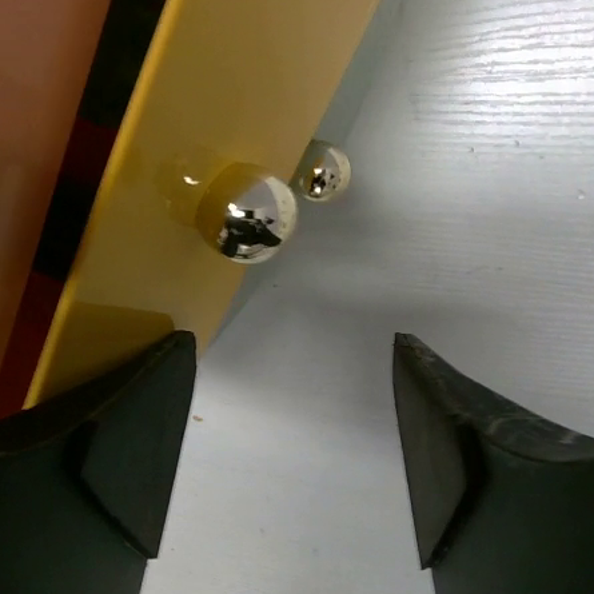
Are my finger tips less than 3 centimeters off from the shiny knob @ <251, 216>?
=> No.
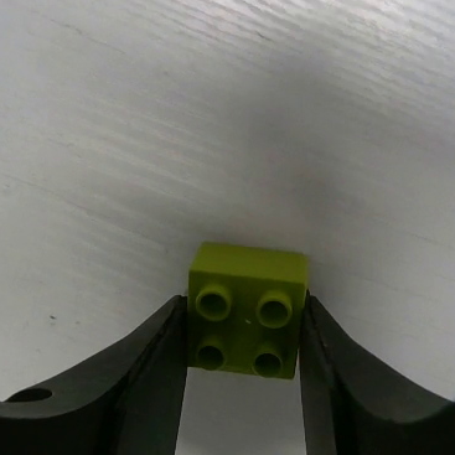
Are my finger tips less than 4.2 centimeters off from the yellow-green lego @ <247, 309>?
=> Yes.
